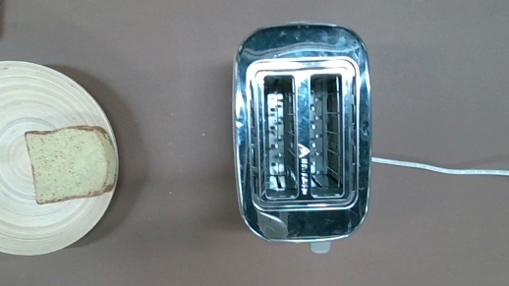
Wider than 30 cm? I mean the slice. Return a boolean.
False
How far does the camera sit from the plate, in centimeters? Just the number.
59.3
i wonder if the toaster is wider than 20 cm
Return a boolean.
False
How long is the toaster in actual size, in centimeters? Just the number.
24.7
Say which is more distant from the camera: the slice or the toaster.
slice
